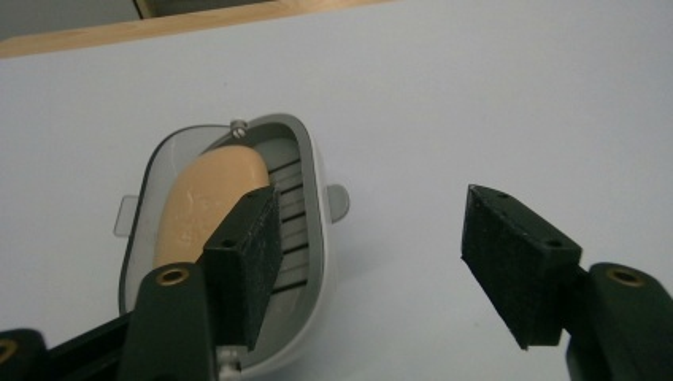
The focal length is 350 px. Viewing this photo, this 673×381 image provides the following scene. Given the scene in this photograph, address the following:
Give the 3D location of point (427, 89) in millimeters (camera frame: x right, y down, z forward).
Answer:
(78, -87, 294)

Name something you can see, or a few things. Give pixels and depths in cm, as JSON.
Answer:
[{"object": "grey soap dish", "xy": [316, 197], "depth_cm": 16.2}]

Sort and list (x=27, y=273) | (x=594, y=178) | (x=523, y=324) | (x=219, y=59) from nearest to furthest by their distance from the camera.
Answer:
(x=523, y=324), (x=27, y=273), (x=594, y=178), (x=219, y=59)

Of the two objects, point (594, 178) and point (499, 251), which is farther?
point (594, 178)

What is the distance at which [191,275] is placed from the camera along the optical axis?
0.220 feet

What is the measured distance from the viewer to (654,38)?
36.2 cm

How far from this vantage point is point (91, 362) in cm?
6.1

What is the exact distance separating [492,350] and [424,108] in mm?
182

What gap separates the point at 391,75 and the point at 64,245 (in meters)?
0.267

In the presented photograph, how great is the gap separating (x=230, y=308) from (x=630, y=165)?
0.305 metres

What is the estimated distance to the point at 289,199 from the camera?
174 mm

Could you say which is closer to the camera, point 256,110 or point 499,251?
point 499,251

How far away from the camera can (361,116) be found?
0.272m

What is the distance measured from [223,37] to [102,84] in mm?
113

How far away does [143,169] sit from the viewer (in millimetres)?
232

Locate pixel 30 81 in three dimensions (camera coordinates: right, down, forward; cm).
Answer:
(-24.9, -8.9, 27.9)

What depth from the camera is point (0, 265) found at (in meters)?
0.188

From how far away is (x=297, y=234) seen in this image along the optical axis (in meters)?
0.164
